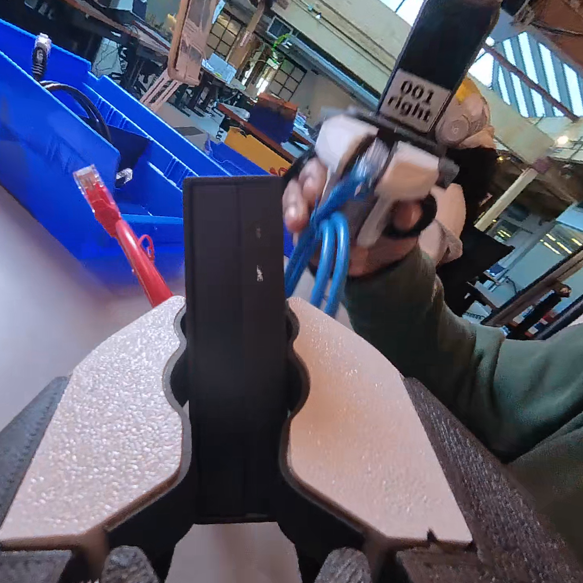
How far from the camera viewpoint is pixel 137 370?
0.091 m

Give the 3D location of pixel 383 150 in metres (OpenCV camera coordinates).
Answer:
(0.043, -0.067, 0.225)

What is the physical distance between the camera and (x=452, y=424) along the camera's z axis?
85mm

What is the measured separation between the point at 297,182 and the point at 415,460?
0.220 metres

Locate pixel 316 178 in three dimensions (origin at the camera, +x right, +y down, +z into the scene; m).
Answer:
(0.012, -0.064, 0.259)

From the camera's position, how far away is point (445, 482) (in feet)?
0.238

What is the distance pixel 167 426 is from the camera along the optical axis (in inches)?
3.01

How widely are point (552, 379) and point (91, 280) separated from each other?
1.438 feet

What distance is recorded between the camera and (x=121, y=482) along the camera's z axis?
2.55 inches

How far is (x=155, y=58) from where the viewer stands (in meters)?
4.148

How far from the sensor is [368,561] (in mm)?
61

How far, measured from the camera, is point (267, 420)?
100 millimetres

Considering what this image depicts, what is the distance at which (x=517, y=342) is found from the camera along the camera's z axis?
496 millimetres

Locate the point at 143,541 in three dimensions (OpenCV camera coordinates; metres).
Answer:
(-0.024, 0.041, 0.063)
